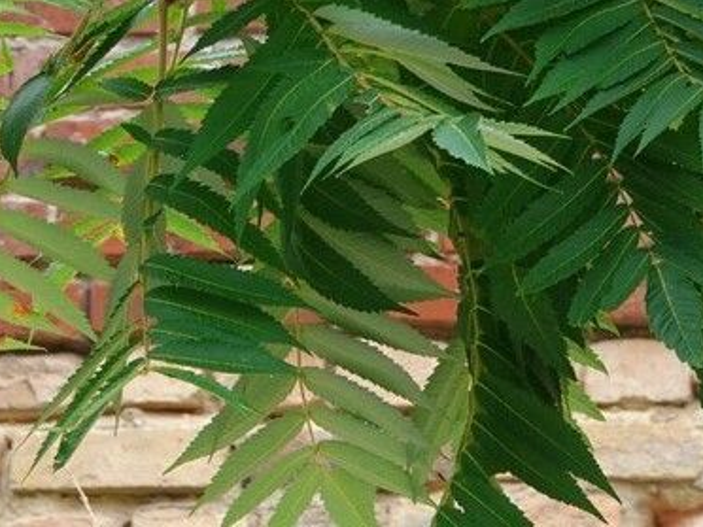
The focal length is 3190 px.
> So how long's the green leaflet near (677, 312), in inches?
3.2 in
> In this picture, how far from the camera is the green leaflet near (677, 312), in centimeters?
237.2 cm
